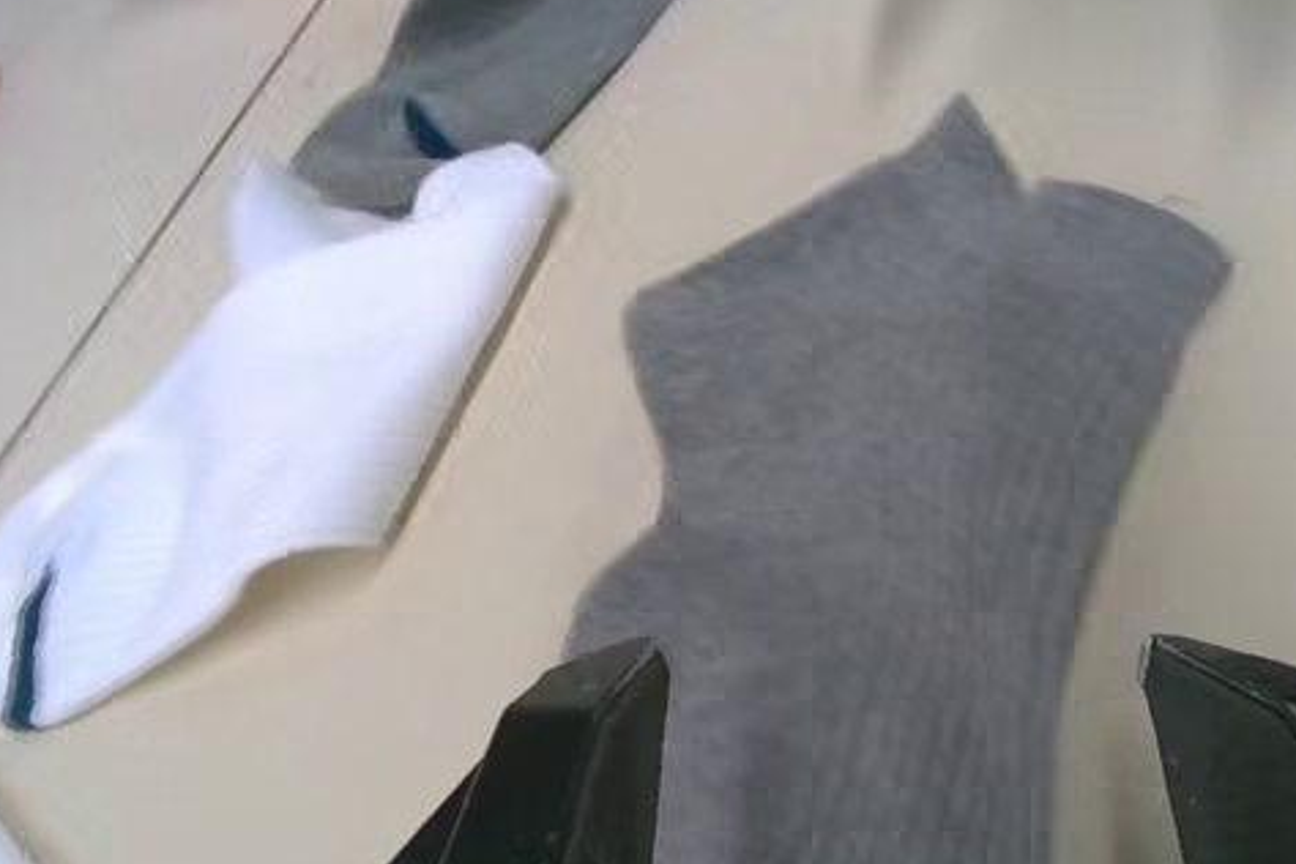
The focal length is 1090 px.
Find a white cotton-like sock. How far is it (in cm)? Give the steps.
Location: (285, 430)
Edge pixels: (58, 720), (450, 162)
Span in the image = √((450 − 58)² + (720 − 162)²) = 682 px
Real span ≈ 14.2 cm
Distance from the camera = focal length × real span / span in the image = 1090 × 14.2 / 682 = 22.7 cm
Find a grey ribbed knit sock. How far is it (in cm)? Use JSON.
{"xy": [906, 389], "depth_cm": 15.5}
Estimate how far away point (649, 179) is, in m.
0.240
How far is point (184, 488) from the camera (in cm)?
21.7
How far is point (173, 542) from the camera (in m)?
0.210
